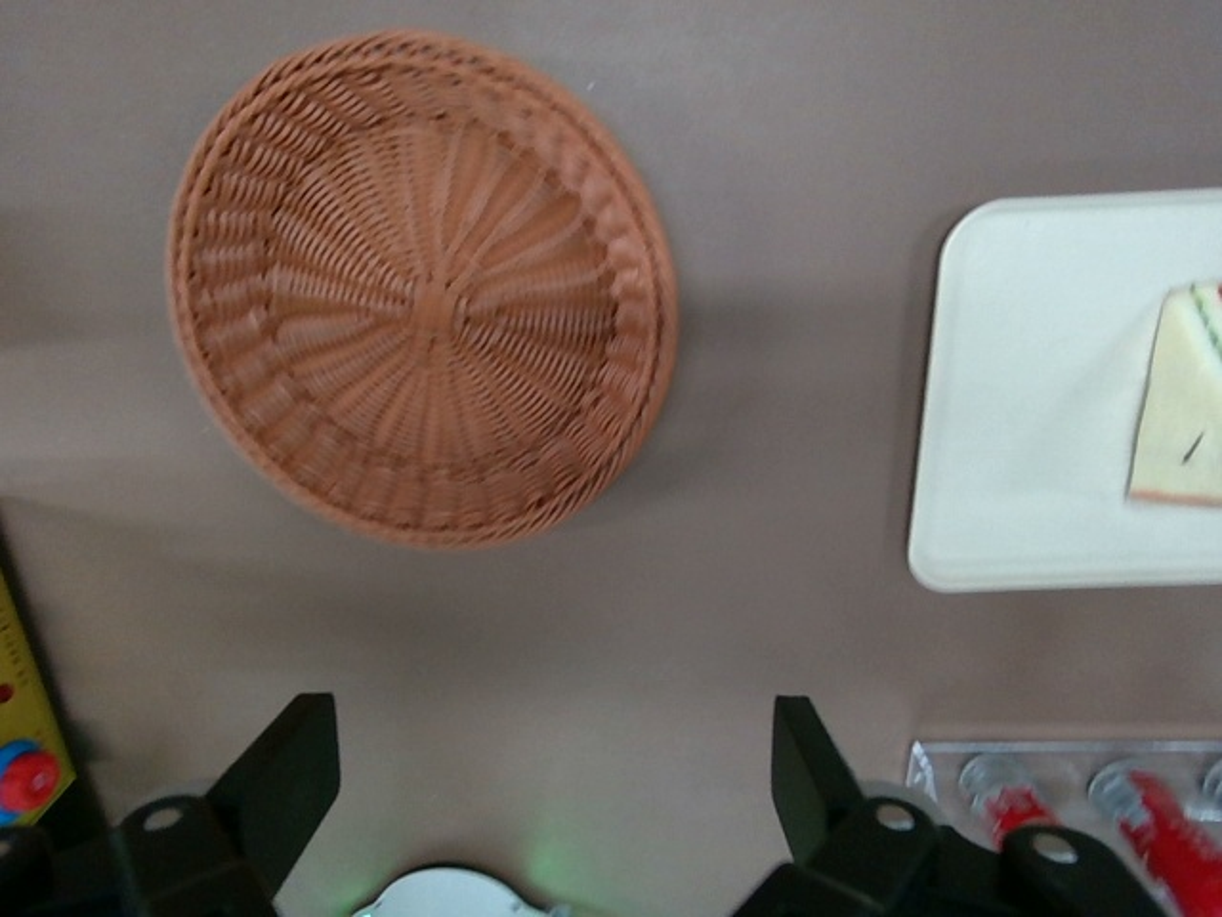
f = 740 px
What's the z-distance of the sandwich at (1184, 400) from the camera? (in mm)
I'd estimate 474 mm.

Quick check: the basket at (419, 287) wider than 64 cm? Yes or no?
no

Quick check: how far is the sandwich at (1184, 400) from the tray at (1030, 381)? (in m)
~0.096 m

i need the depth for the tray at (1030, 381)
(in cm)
Somewhere near 48.3 cm.

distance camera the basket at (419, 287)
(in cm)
Roughly 45.7 cm from the viewpoint.

